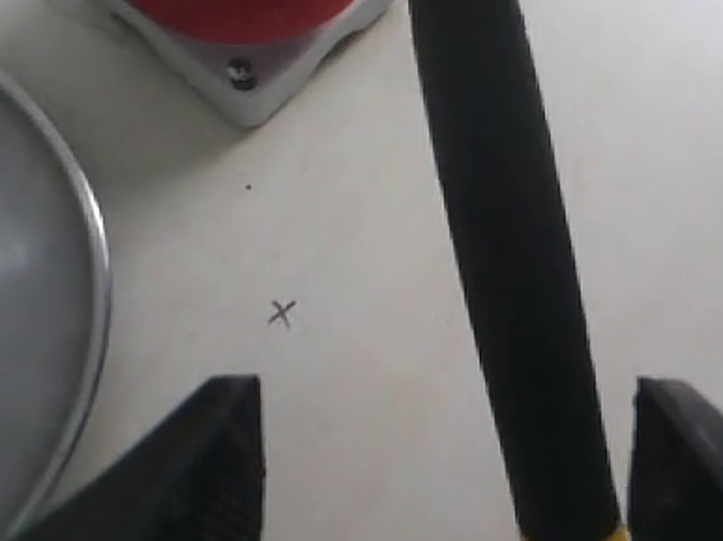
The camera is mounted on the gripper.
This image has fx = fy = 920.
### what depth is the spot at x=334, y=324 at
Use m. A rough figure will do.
Seen from the camera, the spot at x=334, y=324 lies at a depth of 0.29 m.

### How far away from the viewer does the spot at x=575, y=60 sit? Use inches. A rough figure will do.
In this image, the depth of the spot at x=575, y=60 is roughly 13 in.

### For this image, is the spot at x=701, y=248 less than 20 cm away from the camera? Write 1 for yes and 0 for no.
0

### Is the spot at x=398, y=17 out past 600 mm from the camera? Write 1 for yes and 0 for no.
0

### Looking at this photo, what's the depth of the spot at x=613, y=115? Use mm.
The spot at x=613, y=115 is at a depth of 324 mm.

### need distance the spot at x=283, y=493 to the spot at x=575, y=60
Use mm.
The spot at x=283, y=493 and the spot at x=575, y=60 are 181 mm apart.

